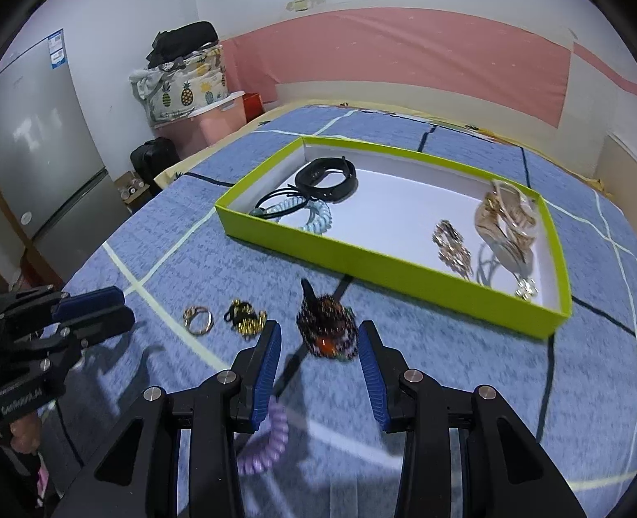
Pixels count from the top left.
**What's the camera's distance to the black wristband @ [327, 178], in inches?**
10.3

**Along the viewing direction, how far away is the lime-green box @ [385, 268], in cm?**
14.8

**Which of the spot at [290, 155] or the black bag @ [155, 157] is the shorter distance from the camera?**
spot at [290, 155]

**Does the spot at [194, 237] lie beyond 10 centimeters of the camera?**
yes

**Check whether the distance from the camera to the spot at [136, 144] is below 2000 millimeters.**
yes

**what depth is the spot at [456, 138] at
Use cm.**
31.8

